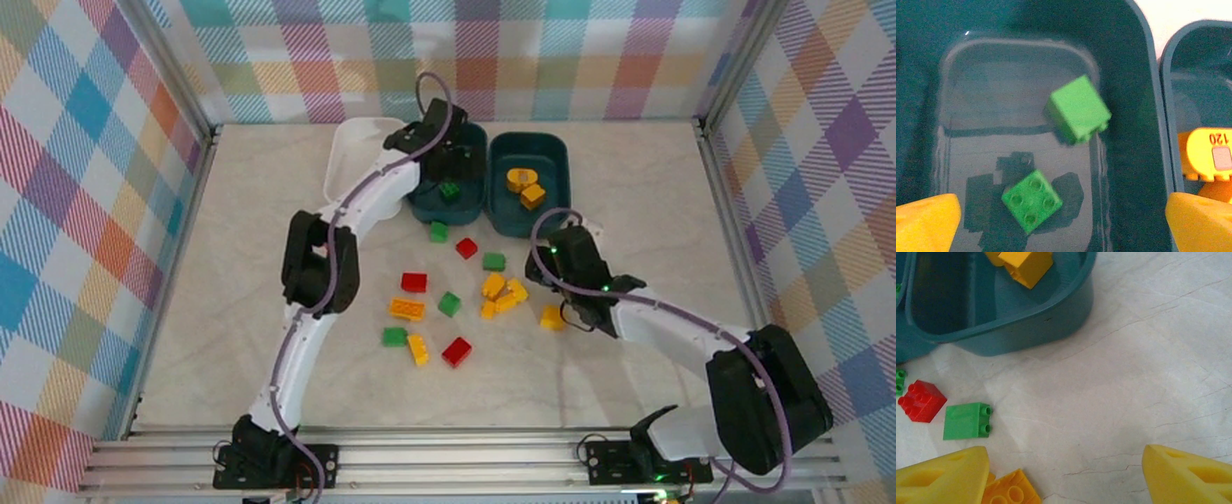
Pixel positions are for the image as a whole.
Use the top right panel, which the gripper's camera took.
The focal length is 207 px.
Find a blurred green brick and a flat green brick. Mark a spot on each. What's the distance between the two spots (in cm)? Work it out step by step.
Blurred green brick: at (1078, 109), depth ~ 15.0 cm
Flat green brick: at (1031, 200), depth ~ 14.3 cm
Offset across the image ~ 7.2 cm
Depth offset = 15.0 - 14.3 = 0.7 cm
Distance = sqrt(offset across the image**2 + depth offset**2) = sqrt(7.2**2 + 0.7**2) = 7.2 cm
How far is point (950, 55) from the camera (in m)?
0.163
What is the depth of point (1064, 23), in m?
0.166
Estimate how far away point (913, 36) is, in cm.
12.7
